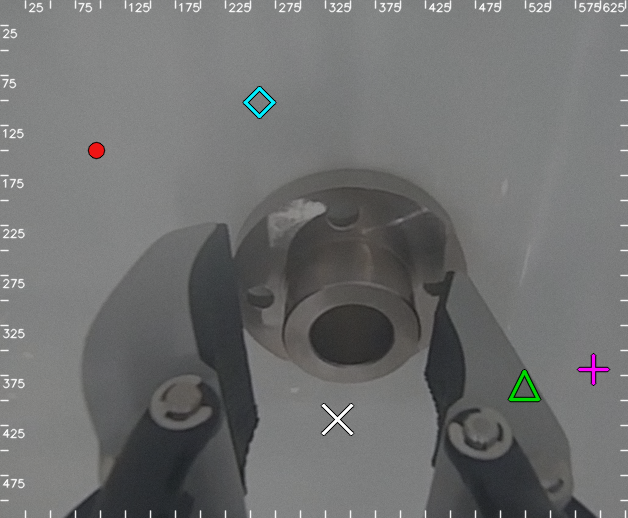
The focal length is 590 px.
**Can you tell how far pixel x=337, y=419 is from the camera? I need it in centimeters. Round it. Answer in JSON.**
{"estimate_cm": 18}

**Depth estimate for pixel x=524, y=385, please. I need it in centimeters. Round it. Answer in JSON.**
{"estimate_cm": 10}

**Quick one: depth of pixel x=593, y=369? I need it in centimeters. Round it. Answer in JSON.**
{"estimate_cm": 17}

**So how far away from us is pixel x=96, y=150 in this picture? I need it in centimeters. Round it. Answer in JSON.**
{"estimate_cm": 13}

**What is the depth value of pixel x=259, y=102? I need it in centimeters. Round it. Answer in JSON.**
{"estimate_cm": 12}

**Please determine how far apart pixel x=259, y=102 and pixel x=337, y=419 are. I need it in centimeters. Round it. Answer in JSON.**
{"estimate_cm": 10}

